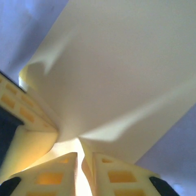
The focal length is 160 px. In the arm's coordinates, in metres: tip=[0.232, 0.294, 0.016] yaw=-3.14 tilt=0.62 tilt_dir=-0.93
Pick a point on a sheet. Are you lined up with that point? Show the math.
Sheet: at (129, 69)
Going straight down, the gripper lands at: (89, 157)
Error right in the image ≈ 0.024 m
Error up in the image ≈ 0.053 m
Image right, in the arm's axes = (cos(yaw), sin(yaw)) = (cos(-3.14), sin(-3.14)) = (-1.000, -0.002)
Image up, in the arm's axes = (-sin(yaw), cos(yaw)) = (0.002, -1.000)
Move = error right · image right + error up · image up = 0.024 · (-1.000, -0.002) + 0.053 · (0.002, -1.000) = (-0.024, -0.053) m
New position = tip + move = (0.232, 0.294) + (-0.024, -0.053) = (0.208, 0.241) m
Length of the move = √((-0.024)² + (-0.053)²) = 0.058 m
Lined up (within 0.02 m)? 0.058 ≥ 0.02, so no
